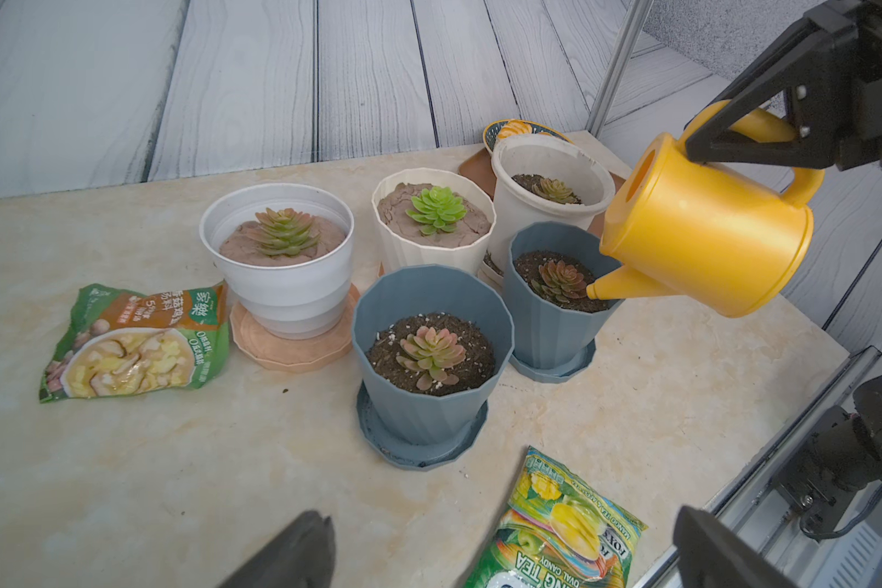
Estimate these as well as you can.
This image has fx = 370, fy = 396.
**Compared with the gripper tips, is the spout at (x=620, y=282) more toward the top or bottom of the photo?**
The spout at (x=620, y=282) is nearer the top of the photo than the gripper tips.

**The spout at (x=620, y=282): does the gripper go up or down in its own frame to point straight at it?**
It's down in the gripper's frame.

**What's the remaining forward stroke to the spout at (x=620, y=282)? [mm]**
242 mm ahead.

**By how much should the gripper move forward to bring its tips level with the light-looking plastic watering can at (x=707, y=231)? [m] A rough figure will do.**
Around 0.19 m to go.

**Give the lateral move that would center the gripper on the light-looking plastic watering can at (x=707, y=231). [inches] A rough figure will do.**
Looks like 6 in right.

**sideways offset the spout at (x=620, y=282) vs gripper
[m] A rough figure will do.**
It comes to 0.11 m right.

